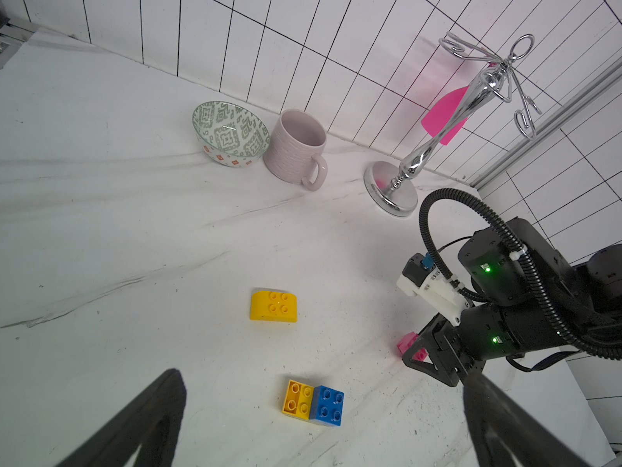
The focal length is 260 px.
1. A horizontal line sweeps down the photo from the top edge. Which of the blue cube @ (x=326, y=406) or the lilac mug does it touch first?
the lilac mug
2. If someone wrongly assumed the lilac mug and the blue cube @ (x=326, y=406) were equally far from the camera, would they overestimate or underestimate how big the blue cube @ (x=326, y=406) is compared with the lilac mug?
overestimate
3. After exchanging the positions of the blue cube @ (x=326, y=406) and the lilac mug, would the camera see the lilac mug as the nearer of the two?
yes
